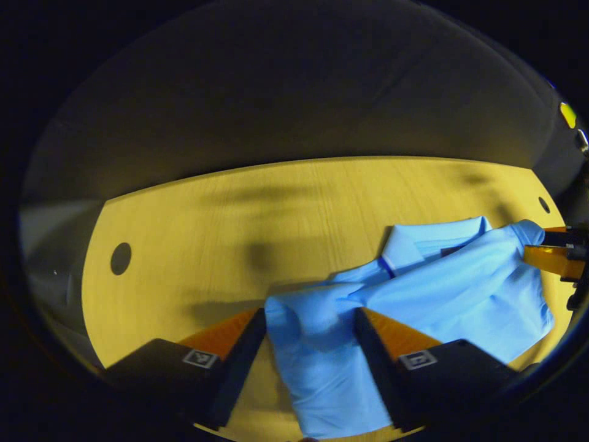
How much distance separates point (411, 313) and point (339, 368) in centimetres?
7.9

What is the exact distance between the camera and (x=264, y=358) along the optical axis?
0.427ft

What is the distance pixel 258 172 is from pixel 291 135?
75 mm

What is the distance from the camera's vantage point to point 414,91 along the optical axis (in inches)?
4.73

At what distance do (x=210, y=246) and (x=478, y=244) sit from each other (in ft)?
1.023

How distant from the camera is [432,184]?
227 millimetres

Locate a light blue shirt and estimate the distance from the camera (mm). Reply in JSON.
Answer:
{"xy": [459, 288], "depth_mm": 129}

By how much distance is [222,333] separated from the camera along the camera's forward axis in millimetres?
91

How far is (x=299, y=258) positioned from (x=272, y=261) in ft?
0.089

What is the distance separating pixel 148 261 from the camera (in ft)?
0.630

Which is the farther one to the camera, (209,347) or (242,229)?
(242,229)

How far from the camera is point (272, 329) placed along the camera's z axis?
0.413 ft

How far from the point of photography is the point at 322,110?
16.3cm

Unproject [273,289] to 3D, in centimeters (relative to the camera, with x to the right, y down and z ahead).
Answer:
(-2.0, 7.2, 17.0)

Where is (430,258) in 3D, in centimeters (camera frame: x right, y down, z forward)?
(14.1, 4.5, 16.4)

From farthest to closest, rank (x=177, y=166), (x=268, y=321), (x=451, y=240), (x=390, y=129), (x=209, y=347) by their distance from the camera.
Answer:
(x=177, y=166) → (x=390, y=129) → (x=451, y=240) → (x=268, y=321) → (x=209, y=347)

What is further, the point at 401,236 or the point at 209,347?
the point at 401,236

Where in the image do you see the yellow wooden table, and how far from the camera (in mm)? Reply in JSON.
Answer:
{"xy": [289, 215], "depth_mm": 214}

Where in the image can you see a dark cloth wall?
(300, 91)

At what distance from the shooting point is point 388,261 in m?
0.167
